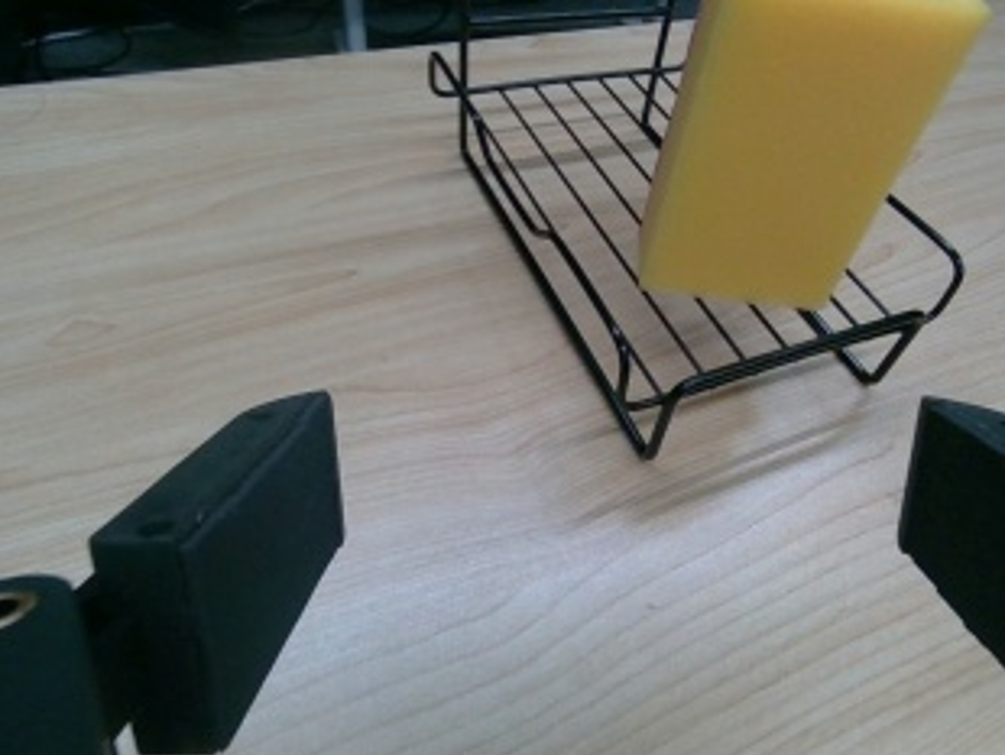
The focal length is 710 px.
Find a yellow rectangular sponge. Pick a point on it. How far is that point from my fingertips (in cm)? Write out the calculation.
Where the fingertips would meet: at (611, 436), depth ≈ 11.4 cm
Yellow rectangular sponge: at (815, 82), depth ≈ 19.2 cm
Ahead = object depth - fingertip depth = 19.2 - 11.4 = 7.8 cm
Right of the fingertips ≈ 6.3 cm
Down from the fingertips ≈ -9.2 cm
Total distance = √(ahead² + right² + down²) = √(7.8² + 6.3² + (-9.2)²) = 13.6 cm
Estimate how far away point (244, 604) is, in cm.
7.4
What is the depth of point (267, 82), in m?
0.37
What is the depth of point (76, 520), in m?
0.21
